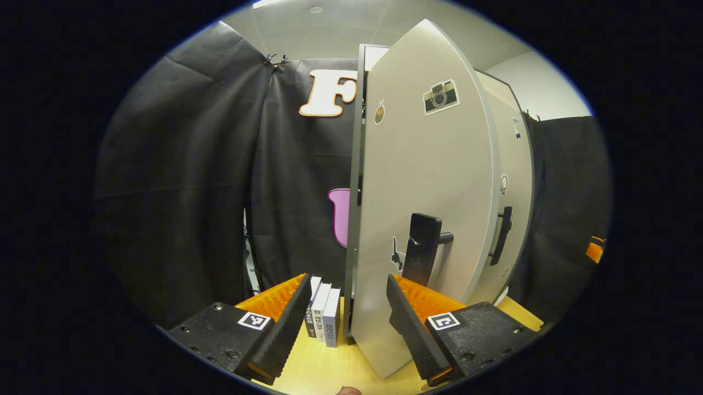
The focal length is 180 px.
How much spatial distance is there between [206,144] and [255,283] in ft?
2.29

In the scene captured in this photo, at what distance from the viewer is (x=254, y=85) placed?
479 millimetres

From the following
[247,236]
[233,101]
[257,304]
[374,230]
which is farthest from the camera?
[247,236]

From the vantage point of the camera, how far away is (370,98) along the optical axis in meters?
0.29

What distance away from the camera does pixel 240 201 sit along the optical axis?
0.53 m

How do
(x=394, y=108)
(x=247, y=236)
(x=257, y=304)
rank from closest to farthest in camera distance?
(x=257, y=304)
(x=394, y=108)
(x=247, y=236)

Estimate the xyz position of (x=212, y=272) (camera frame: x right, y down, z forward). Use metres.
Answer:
(-0.414, 0.249, 0.356)

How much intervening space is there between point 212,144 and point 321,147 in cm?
40.5

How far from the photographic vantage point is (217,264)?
391 mm

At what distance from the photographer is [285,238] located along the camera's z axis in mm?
680

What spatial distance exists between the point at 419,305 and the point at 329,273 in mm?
703

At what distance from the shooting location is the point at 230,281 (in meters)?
0.44

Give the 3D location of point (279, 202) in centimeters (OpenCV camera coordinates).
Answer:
(-28.7, 1.4, 66.1)

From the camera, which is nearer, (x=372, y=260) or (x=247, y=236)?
(x=372, y=260)

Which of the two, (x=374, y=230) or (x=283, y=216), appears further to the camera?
(x=283, y=216)

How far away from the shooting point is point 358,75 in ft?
1.02

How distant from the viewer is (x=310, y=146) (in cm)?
64.7

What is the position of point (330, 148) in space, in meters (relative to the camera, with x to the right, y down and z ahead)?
(-0.079, -0.222, 0.648)

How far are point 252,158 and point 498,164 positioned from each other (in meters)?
0.70

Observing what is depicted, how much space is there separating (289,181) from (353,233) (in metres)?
0.44

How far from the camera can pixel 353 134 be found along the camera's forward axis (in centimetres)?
31.7

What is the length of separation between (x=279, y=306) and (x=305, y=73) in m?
0.93
